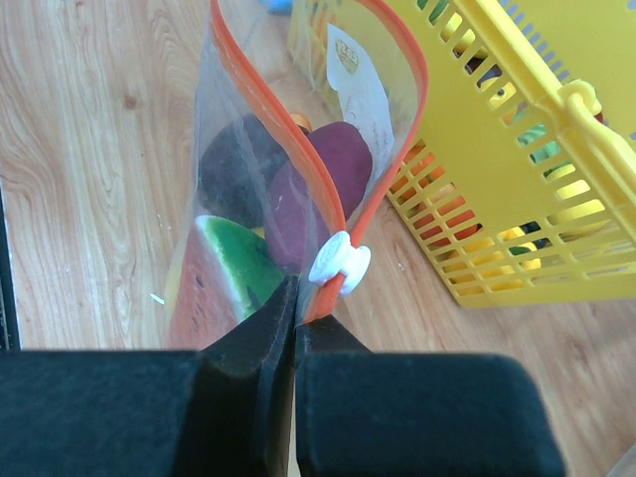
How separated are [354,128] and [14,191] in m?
0.30

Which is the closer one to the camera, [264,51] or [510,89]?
[510,89]

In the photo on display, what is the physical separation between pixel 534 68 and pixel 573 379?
39.6 centimetres

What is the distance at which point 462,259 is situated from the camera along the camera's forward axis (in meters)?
0.38

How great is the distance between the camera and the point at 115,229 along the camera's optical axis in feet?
1.13

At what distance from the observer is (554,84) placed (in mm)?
229

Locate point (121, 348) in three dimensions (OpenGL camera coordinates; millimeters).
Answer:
(-158, -92, -314)

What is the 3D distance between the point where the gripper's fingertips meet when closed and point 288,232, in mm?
27

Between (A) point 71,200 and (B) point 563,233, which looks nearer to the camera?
(B) point 563,233

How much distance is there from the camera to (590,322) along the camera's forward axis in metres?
0.50

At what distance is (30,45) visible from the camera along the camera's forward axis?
1.234 ft

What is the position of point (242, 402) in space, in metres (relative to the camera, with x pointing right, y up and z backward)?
(-0.009, -0.021, -0.048)

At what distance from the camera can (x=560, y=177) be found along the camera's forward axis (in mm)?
261

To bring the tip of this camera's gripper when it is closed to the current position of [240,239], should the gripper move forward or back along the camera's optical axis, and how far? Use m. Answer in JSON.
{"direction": "forward", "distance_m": 0.032}

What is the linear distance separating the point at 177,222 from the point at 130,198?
47 millimetres

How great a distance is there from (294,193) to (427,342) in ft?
1.02

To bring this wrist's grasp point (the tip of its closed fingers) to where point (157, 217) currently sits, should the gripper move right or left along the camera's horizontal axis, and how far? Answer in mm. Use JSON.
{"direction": "left", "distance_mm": 141}

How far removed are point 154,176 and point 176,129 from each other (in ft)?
0.19

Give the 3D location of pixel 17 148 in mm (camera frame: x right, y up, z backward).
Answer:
(-264, 78, -339)

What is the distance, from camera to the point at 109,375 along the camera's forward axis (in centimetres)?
3.2

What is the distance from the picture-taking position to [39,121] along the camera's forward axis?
1.160 ft

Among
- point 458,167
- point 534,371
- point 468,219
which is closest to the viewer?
point 458,167

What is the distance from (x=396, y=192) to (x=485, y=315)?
0.18m

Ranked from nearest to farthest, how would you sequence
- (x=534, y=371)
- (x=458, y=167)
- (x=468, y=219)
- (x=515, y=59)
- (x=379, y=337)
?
1. (x=515, y=59)
2. (x=458, y=167)
3. (x=468, y=219)
4. (x=379, y=337)
5. (x=534, y=371)

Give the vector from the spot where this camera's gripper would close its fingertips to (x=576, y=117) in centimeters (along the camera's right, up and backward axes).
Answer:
(15.6, 8.7, -6.9)

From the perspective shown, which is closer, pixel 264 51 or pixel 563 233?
pixel 563 233

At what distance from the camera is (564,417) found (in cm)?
43.4
